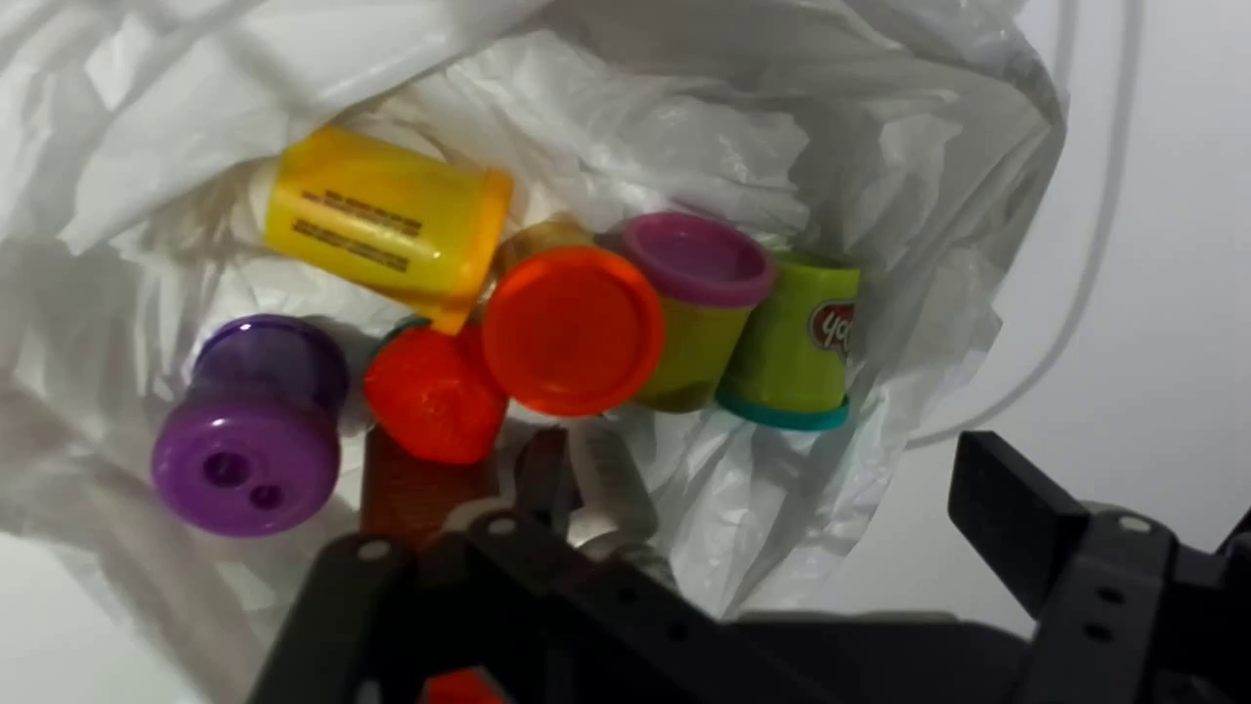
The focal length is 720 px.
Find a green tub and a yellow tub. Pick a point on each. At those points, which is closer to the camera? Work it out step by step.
Green tub: at (791, 336), depth ~ 23.4 cm
Yellow tub: at (375, 221), depth ~ 18.1 cm
Comparison: 18.1 < 23.4
Closer to the camera: yellow tub
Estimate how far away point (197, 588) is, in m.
0.197
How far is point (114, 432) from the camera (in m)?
0.203
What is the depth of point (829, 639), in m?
0.092
